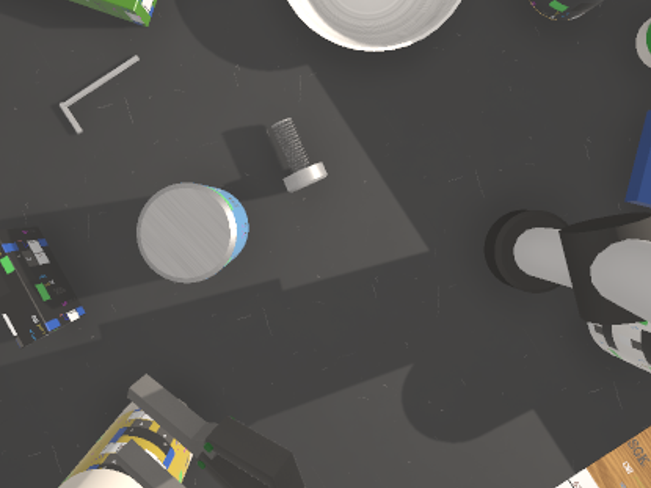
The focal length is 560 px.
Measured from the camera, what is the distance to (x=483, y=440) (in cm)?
54.1

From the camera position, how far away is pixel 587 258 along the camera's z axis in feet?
1.19

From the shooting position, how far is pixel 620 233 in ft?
1.15

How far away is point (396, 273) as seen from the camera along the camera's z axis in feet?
1.73

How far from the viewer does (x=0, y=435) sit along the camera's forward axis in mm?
517

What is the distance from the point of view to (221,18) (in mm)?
501

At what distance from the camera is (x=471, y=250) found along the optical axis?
0.53 m
